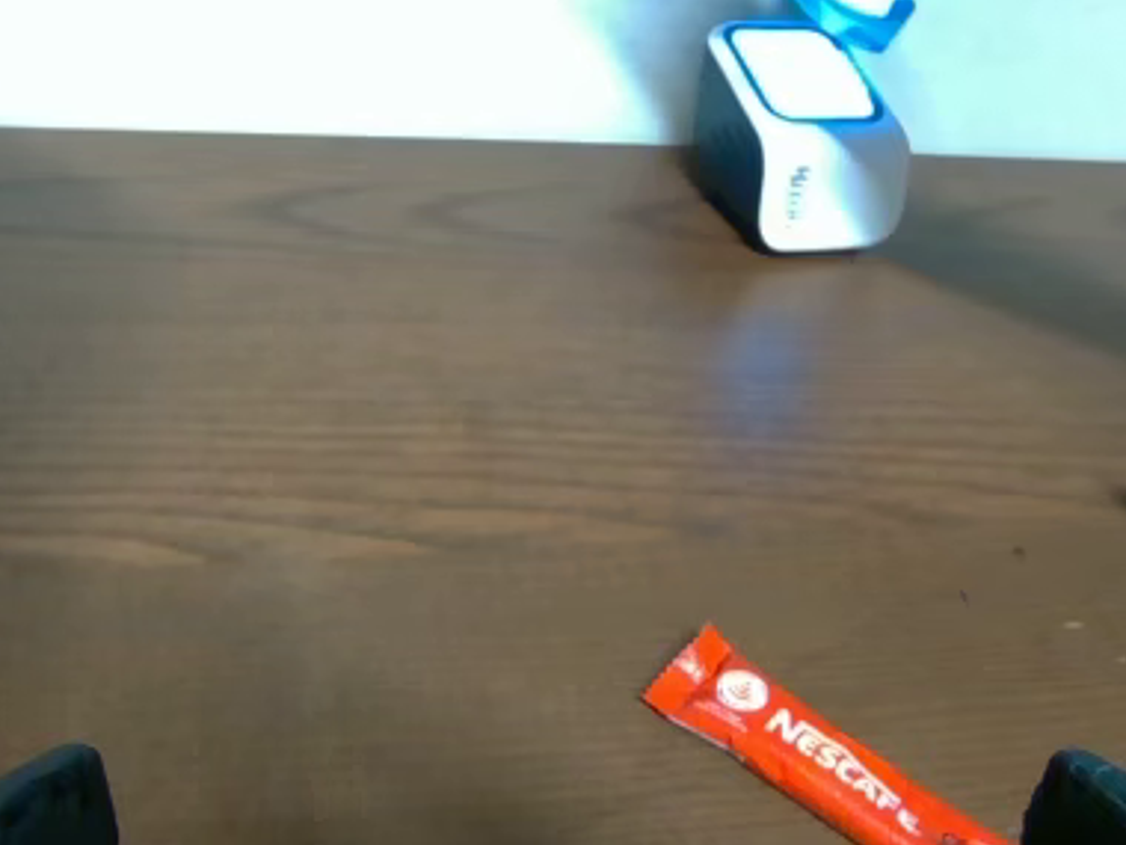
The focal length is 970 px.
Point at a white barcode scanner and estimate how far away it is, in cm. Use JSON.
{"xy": [804, 158], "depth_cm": 48.4}
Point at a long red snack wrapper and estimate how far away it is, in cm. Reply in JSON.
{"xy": [718, 698], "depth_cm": 27.9}
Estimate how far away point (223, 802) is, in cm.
25.0
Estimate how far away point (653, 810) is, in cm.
26.1
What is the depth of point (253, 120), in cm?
56.7
